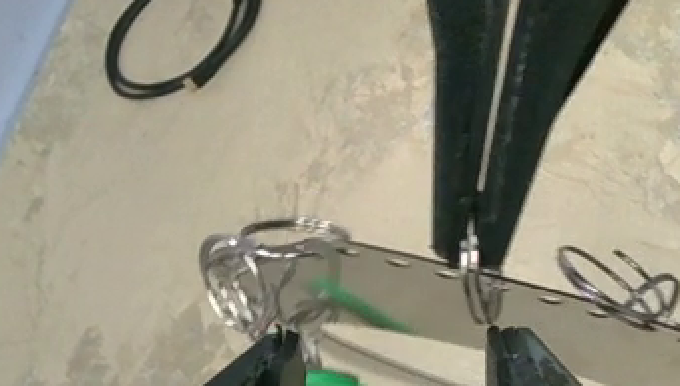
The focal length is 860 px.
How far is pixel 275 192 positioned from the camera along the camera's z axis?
603 mm

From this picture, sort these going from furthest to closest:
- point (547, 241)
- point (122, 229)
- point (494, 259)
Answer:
point (122, 229), point (547, 241), point (494, 259)

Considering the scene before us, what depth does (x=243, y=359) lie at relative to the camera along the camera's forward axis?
5.10 inches

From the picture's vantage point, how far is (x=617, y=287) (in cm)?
44.6

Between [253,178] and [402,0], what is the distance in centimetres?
17.2

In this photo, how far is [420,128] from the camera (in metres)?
0.567

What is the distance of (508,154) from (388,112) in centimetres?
47.0

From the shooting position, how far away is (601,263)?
45.5cm

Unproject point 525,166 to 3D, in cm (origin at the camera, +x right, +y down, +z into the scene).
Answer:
(2.8, -0.4, 12.5)

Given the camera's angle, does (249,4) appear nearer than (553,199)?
No

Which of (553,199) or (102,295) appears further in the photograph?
(102,295)

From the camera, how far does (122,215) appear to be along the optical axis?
66.8 centimetres

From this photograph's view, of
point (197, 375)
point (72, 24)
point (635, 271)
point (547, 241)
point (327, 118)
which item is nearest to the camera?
point (635, 271)

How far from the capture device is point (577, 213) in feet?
1.571

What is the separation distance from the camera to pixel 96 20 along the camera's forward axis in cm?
82.6

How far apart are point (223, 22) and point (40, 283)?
25.2 centimetres

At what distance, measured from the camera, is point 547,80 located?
115mm

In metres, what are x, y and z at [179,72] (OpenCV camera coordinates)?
(-0.129, -0.099, 0.724)

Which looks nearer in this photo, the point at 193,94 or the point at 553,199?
the point at 553,199

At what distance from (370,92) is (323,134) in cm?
4.5

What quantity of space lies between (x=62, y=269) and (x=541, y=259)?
376 millimetres

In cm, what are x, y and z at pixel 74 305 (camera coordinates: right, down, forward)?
(-19.0, 8.1, 64.4)

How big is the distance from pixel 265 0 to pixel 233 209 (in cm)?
20.1
